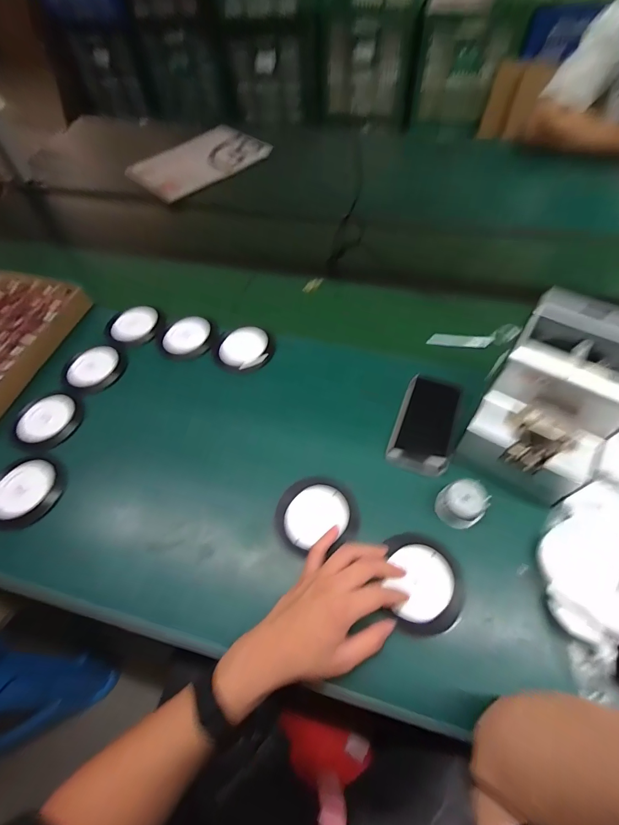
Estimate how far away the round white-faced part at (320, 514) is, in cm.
43.3
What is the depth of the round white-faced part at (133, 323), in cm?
62.6
